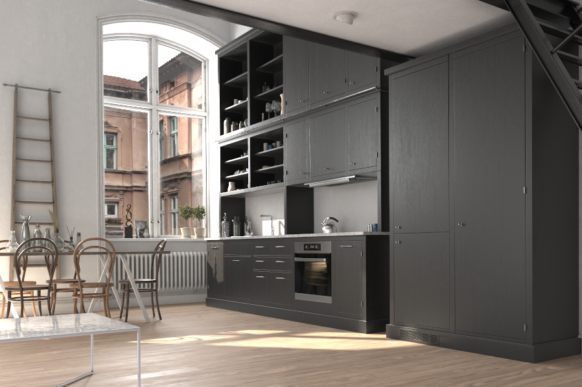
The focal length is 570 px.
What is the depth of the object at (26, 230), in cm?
608.9
